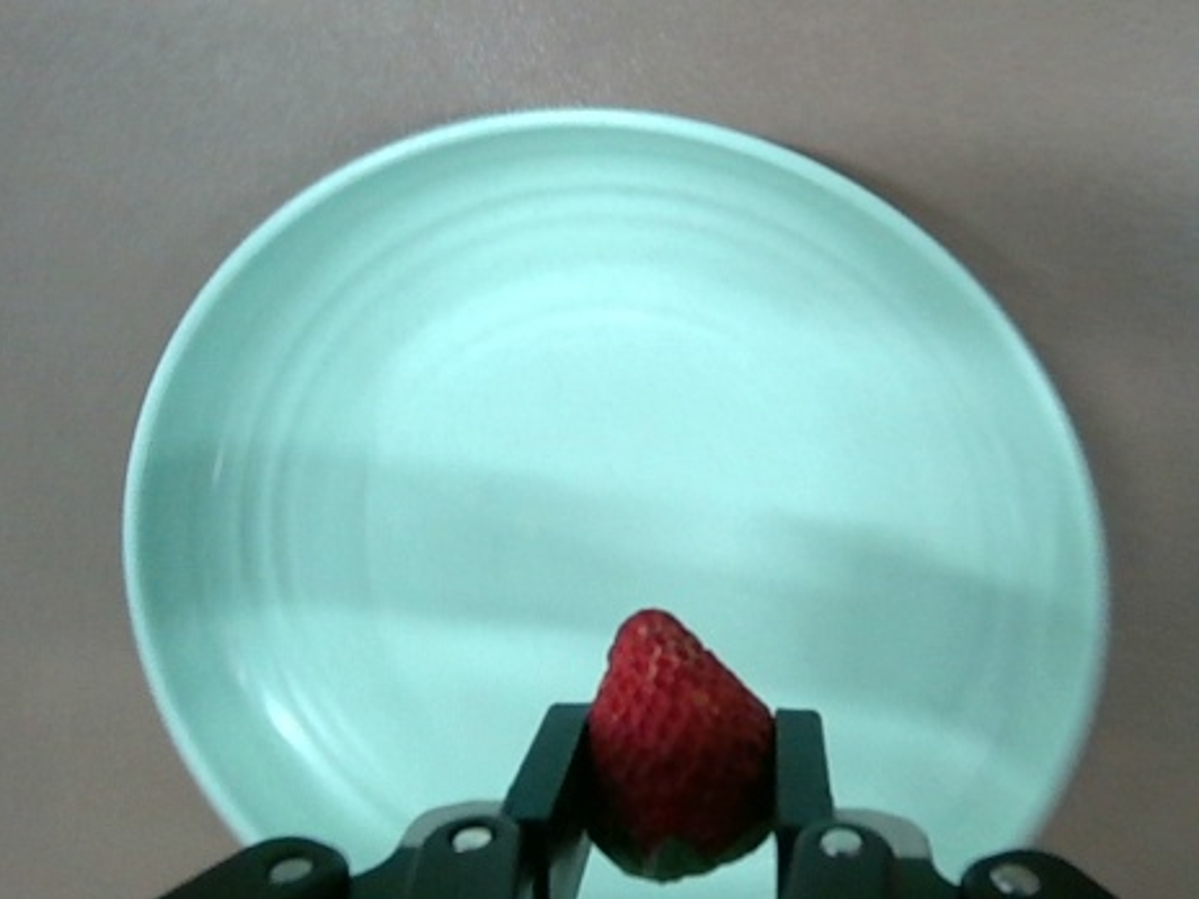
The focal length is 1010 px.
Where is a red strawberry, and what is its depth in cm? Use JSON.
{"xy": [680, 742], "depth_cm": 13.9}
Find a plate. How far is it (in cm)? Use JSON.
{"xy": [543, 375], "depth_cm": 21.0}
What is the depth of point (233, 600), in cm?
21.9
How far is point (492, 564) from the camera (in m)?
0.22
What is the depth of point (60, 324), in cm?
21.9
